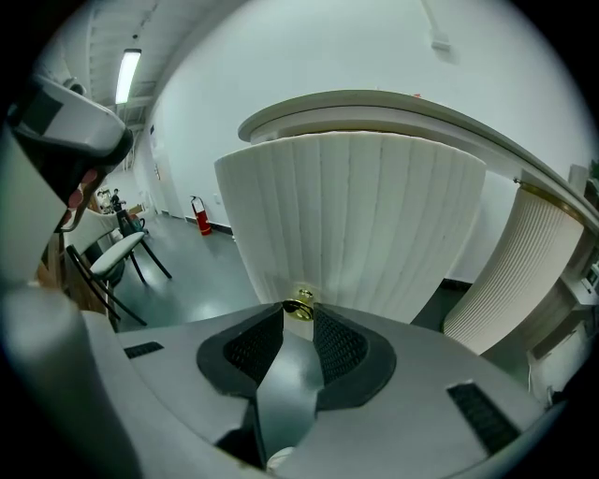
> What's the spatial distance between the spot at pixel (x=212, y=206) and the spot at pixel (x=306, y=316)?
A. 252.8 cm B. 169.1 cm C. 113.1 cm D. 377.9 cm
B. 169.1 cm
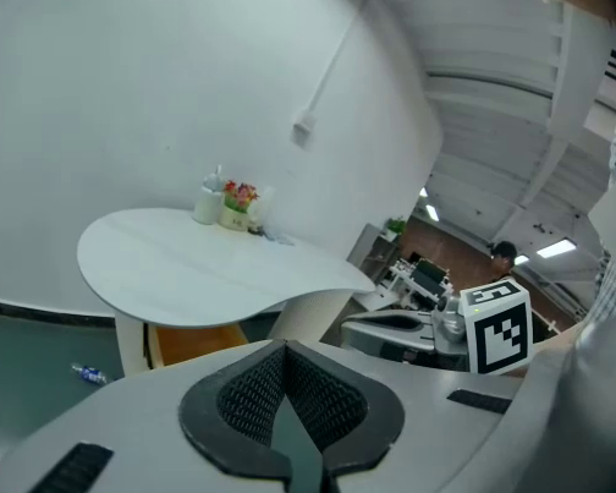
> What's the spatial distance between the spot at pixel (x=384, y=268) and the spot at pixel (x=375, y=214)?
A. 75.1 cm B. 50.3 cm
A. 75.1 cm
